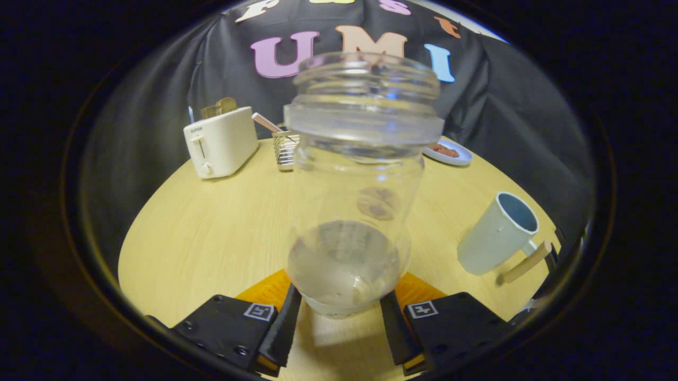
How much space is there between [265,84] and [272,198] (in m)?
0.61

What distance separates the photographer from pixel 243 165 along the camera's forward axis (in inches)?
14.74

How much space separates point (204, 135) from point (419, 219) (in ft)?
1.43

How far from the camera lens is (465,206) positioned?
0.913 feet

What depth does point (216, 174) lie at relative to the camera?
30.5 centimetres

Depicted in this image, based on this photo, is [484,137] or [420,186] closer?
[420,186]

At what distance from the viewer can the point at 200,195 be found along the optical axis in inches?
10.79

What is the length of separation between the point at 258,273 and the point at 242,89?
30.24 inches

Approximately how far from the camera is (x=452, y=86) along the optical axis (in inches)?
23.87

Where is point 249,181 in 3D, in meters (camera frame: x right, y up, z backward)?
(-0.193, 0.038, -0.321)

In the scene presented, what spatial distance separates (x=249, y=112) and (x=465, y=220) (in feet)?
1.85

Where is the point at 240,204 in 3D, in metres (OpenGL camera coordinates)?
(-0.179, -0.014, -0.264)

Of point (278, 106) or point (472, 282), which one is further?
point (278, 106)

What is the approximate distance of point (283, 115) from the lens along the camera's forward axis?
62.9cm

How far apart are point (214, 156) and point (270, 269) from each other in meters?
0.28

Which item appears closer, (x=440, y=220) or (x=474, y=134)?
(x=440, y=220)

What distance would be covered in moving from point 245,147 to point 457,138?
3.517 feet

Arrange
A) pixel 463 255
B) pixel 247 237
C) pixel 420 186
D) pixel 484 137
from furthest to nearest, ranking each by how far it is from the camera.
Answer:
pixel 484 137
pixel 420 186
pixel 247 237
pixel 463 255

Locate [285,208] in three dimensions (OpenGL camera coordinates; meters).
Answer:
(-0.091, -0.021, -0.264)

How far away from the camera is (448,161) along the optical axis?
41.0 centimetres

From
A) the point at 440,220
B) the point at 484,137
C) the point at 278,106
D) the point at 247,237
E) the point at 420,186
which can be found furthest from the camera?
the point at 484,137

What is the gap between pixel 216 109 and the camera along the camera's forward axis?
11.02 inches

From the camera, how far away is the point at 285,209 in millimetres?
263
